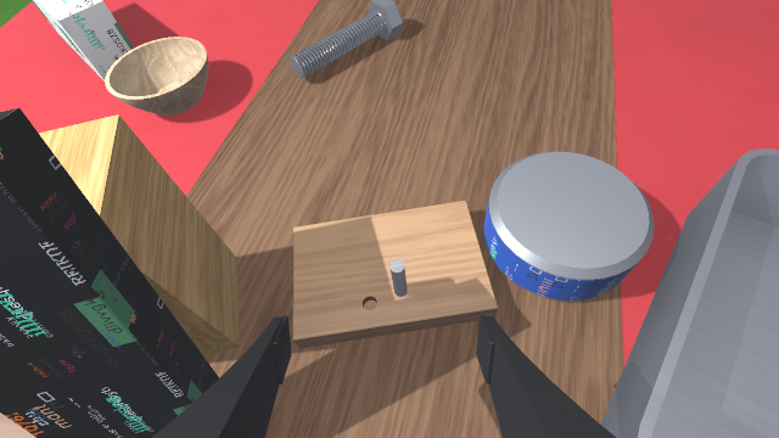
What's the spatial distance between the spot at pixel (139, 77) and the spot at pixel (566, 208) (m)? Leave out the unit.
0.358
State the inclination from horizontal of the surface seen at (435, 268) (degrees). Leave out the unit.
0
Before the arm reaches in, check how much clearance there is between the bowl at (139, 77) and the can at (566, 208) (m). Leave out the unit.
0.245
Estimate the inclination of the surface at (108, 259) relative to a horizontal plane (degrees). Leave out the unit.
90
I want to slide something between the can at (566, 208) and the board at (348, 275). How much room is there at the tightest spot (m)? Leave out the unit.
0.006
